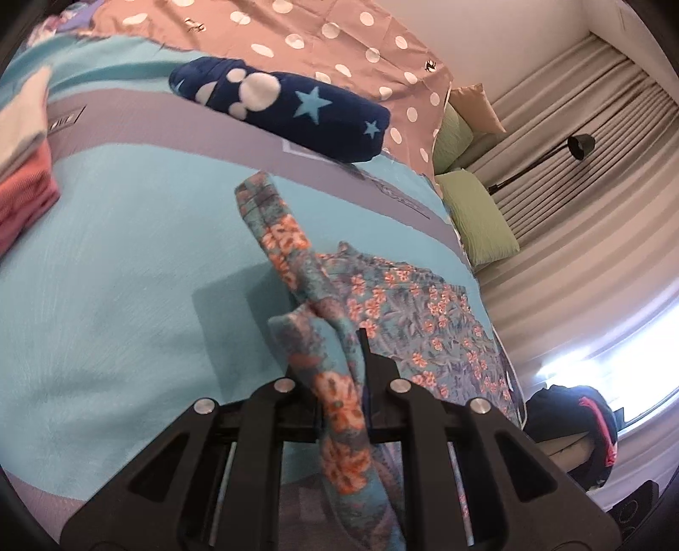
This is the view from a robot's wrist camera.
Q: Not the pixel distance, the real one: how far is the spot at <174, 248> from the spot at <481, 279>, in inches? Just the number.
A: 58.2
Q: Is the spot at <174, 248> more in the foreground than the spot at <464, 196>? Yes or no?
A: Yes
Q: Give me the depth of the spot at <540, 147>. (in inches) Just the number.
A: 40.9
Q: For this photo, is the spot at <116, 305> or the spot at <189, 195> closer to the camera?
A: spot at <116, 305>
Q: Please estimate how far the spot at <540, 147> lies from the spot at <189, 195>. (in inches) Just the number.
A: 65.3
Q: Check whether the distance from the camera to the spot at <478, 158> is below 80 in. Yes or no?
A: Yes
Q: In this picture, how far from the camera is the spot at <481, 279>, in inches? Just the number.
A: 51.6
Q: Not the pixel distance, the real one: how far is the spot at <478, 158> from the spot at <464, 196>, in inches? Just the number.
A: 17.1
